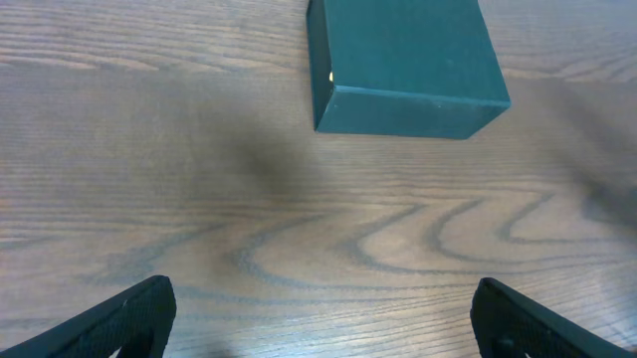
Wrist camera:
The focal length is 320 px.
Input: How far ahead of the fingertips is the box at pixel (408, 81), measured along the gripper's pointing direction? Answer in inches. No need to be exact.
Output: 10 inches.
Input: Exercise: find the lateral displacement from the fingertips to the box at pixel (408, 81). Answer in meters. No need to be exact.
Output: Right by 0.09 meters.
